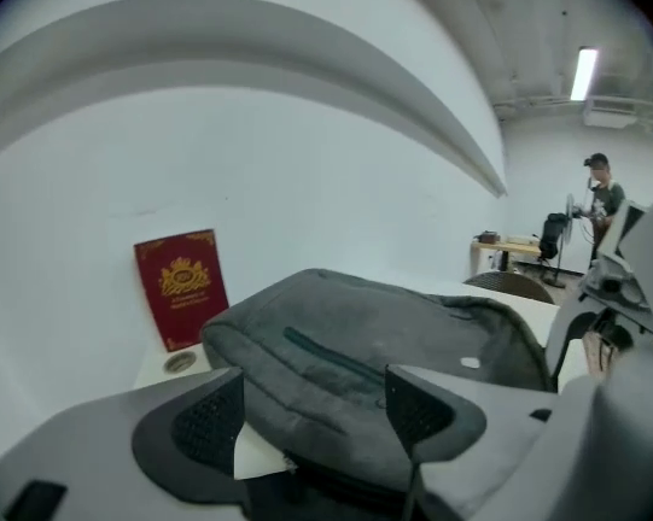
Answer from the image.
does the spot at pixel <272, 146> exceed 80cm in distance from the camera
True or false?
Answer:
false
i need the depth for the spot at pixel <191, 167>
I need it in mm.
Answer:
The depth is 310mm.
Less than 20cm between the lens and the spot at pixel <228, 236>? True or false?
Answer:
false
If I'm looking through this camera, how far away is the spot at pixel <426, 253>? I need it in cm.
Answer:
It's roughly 89.6cm from the lens.
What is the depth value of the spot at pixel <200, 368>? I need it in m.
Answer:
It's 0.239m away.
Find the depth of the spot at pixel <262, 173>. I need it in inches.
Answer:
Roughly 15.8in.
